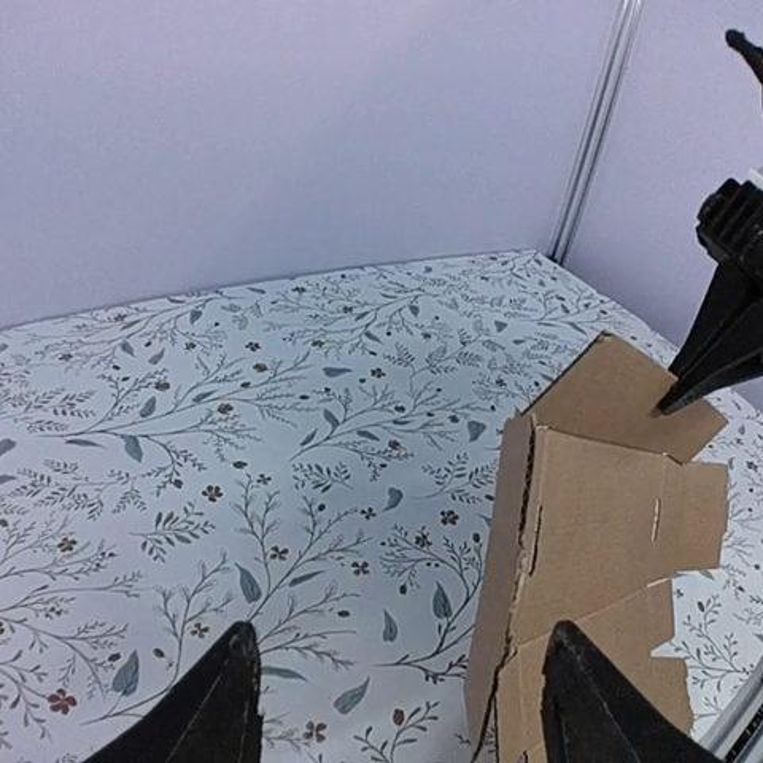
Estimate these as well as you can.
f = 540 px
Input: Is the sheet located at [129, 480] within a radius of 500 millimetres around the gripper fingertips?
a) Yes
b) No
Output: a) Yes
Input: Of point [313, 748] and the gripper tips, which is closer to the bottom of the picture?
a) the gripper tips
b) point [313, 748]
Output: b) point [313, 748]
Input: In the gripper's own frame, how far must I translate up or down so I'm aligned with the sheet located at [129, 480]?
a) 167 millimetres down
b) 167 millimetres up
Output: a) 167 millimetres down
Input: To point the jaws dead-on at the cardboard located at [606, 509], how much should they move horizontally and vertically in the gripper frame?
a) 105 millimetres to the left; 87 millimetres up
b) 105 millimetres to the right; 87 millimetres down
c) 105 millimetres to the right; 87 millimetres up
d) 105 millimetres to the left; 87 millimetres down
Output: b) 105 millimetres to the right; 87 millimetres down
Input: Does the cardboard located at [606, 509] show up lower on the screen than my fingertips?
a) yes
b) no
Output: b) no
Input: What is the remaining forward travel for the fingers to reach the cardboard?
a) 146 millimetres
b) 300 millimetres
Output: a) 146 millimetres
